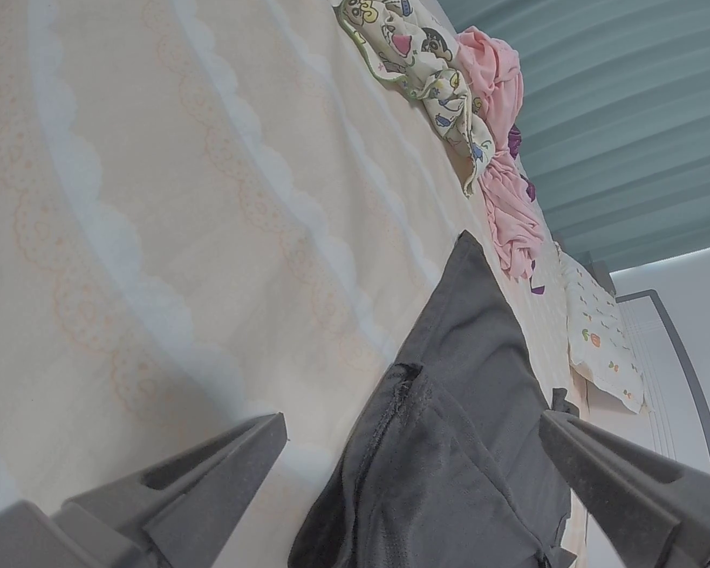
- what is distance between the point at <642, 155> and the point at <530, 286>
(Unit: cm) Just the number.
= 133.4
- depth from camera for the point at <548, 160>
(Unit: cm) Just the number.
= 118.2
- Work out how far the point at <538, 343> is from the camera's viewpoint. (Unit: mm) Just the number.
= 417
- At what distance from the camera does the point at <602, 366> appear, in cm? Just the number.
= 62.4
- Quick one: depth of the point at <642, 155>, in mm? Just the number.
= 864
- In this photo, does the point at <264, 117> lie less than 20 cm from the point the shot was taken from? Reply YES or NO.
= YES
